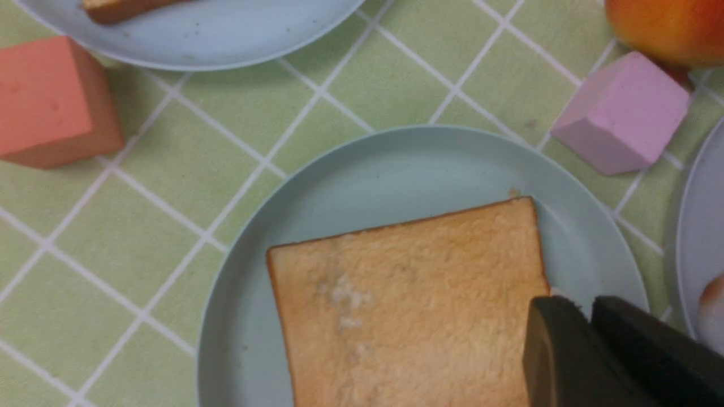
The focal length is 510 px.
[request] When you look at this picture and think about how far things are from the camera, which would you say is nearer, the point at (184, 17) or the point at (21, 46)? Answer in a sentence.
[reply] Between the point at (184, 17) and the point at (21, 46), the lens is nearest to the point at (21, 46).
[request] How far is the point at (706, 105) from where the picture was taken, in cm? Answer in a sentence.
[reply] The scene depth at the point at (706, 105) is 25.5 cm.
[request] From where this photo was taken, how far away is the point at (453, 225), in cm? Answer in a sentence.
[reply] The range from the camera to the point at (453, 225) is 21.2 cm.
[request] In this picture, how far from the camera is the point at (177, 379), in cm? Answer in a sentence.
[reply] Seen from the camera, the point at (177, 379) lies at a depth of 21.1 cm.
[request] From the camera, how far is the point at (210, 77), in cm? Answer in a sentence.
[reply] Looking through the camera, the point at (210, 77) is about 22.4 cm away.
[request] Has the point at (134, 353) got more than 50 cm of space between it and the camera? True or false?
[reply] false
